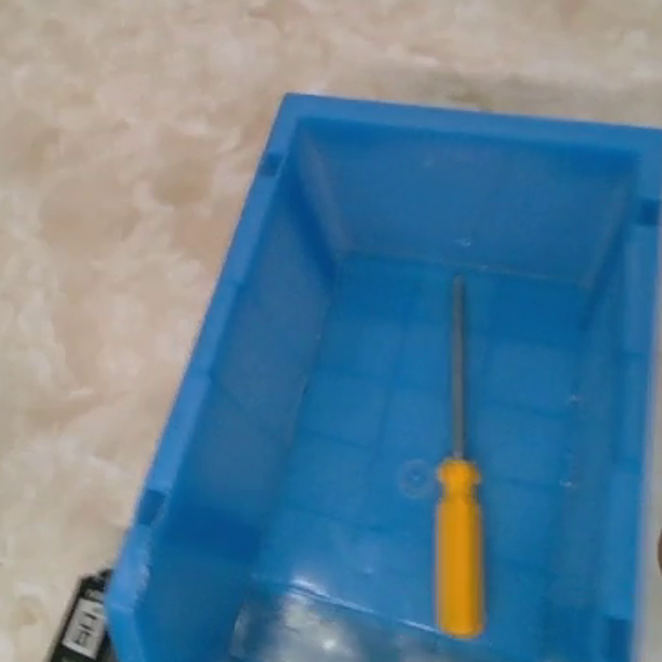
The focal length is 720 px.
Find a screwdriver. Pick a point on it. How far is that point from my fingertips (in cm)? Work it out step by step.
Where the fingertips would meet: pixel (319, 523), depth ≈ 9.3 cm
Screwdriver: pixel (457, 513), depth ≈ 30.0 cm
Ahead = object depth - fingertip depth = 30.0 - 9.3 = 20.7 cm
Right of the fingertips ≈ 5.9 cm
Down from the fingertips ≈ 7.4 cm
Straight-line distance = √(ahead² + right² + down²) = √(20.7² + 5.9² + 7.4²) = 22.8 cm
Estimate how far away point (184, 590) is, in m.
0.254
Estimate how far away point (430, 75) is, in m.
0.439
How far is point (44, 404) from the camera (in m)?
0.384
